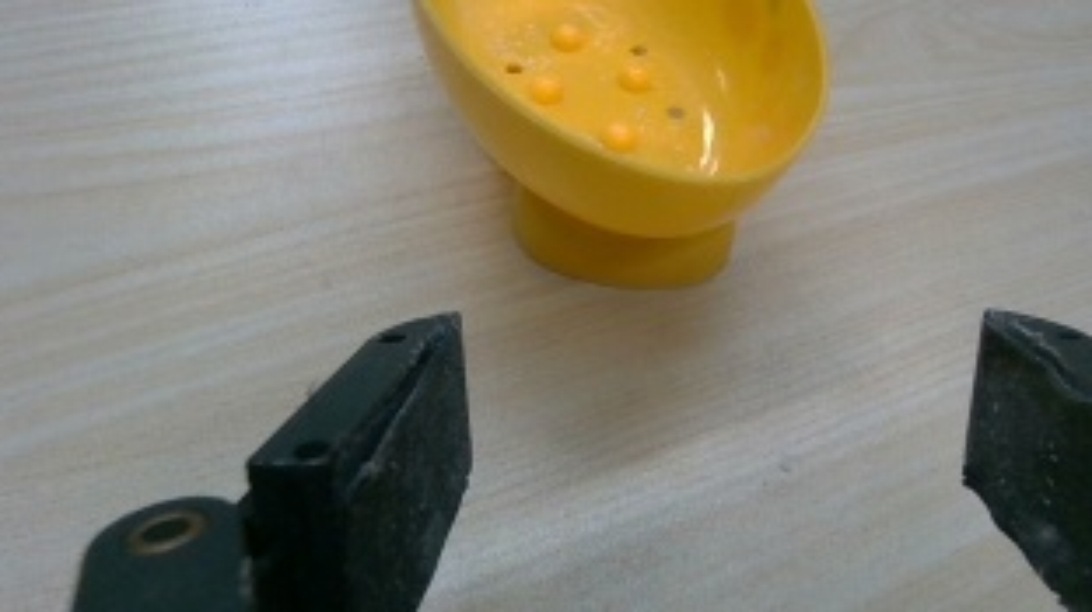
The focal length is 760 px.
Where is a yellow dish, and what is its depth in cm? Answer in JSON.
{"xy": [621, 33], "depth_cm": 18.6}
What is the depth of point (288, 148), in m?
0.18
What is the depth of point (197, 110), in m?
0.18
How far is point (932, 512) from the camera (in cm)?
15.4
